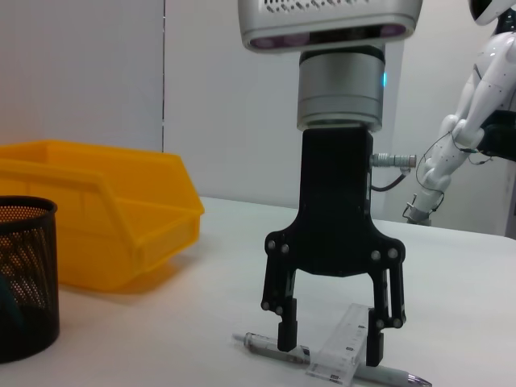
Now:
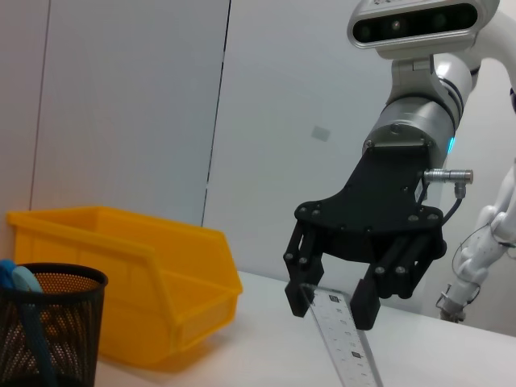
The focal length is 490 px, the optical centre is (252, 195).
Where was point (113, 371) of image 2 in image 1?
[79, 298]
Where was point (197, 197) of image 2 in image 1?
[154, 126]
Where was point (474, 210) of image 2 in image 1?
[436, 120]
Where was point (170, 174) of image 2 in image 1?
[121, 103]
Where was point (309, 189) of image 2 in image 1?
[267, 108]
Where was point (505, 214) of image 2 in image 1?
[466, 121]
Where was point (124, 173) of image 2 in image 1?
[70, 104]
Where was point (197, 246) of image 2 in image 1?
[154, 171]
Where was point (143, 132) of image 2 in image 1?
[85, 58]
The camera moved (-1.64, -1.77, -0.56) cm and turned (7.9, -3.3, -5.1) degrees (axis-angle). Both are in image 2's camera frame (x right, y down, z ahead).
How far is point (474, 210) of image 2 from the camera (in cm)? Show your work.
Match in image 1: (436, 120)
Lens distortion: small
With the camera's turn undone = (436, 120) rotated by (-7.9, 3.3, 5.1) degrees = (470, 205)
Parallax in y = 205 - 210 = -5 px, too small to triangulate
Estimated depth: about 239.2 cm
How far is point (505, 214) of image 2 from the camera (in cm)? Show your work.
Match in image 1: (466, 121)
Lens distortion: small
With the camera's turn undone = (466, 121) rotated by (-7.9, 3.3, 5.1) degrees = (501, 209)
Parallax in y = 209 - 214 = -5 px, too small to triangulate
Estimated depth: about 176.6 cm
